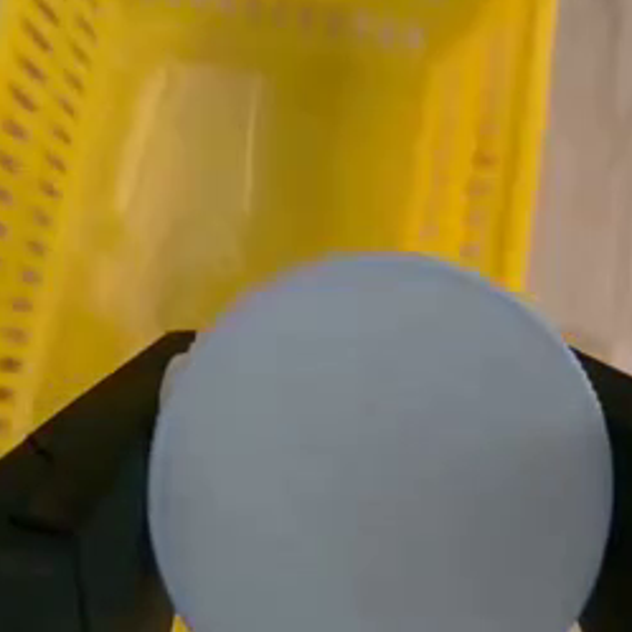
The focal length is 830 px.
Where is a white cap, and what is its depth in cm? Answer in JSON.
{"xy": [381, 483], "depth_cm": 7.5}
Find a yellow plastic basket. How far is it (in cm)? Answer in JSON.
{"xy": [257, 102], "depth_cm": 22.3}
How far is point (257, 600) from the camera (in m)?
0.074
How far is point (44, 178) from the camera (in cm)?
18.9
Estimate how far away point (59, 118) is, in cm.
19.1
